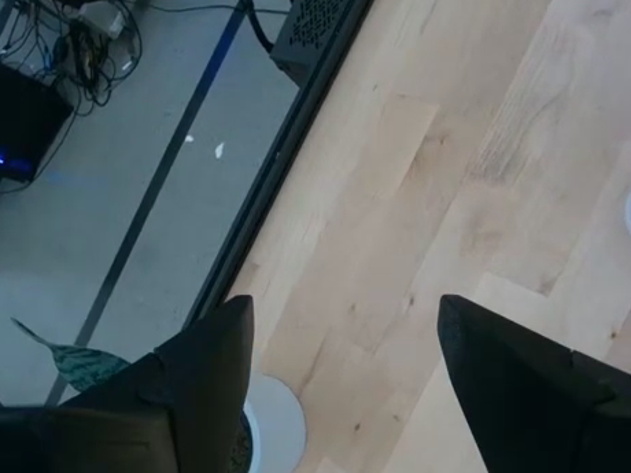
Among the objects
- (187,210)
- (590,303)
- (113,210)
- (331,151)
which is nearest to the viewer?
(590,303)

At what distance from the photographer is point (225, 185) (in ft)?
5.212

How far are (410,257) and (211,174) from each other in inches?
53.66

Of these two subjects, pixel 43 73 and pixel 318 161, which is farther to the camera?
pixel 43 73

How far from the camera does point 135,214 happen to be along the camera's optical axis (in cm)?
180.1

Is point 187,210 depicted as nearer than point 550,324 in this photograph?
No

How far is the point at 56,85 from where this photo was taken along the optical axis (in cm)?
219.6

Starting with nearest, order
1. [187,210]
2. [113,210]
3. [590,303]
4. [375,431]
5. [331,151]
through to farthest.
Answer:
[590,303], [375,431], [331,151], [187,210], [113,210]

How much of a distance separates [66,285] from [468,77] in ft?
6.612

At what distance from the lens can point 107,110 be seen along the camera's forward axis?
2.013 meters

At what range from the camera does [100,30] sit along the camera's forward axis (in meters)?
1.879

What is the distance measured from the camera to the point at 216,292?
0.441m

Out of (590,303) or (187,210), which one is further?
(187,210)

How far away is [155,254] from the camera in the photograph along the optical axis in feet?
5.591

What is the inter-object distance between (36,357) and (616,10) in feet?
7.551

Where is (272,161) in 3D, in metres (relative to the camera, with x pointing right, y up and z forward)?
(-0.043, 0.074, 0.439)

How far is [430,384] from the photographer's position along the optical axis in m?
0.345

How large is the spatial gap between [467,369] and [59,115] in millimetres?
2530

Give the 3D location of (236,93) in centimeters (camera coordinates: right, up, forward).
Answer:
(-29.3, 52.9, 164.7)

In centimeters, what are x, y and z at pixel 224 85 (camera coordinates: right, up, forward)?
(-34.8, 57.4, 168.8)

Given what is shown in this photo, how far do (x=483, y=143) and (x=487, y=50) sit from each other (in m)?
0.085

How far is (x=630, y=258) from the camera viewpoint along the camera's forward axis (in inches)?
11.94

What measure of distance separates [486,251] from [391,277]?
0.078m
